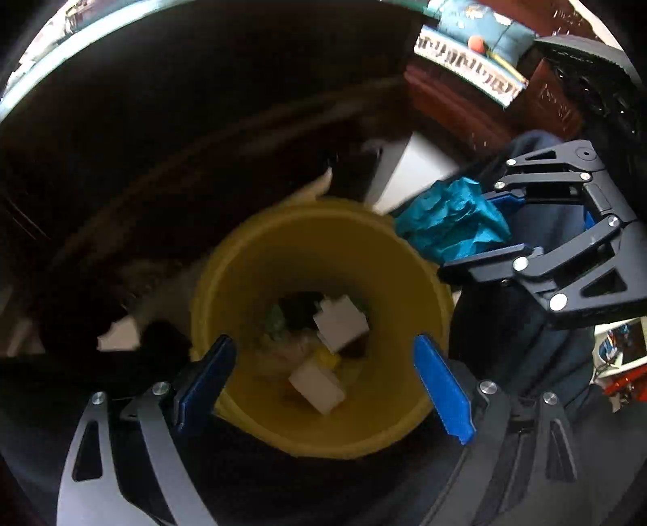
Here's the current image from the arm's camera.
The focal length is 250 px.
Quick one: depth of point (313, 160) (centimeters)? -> around 29.0 centimeters
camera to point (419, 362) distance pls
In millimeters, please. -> around 104 millimeters
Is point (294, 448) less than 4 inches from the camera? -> no
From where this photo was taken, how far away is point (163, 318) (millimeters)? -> around 447 millimeters
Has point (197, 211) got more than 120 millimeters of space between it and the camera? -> yes
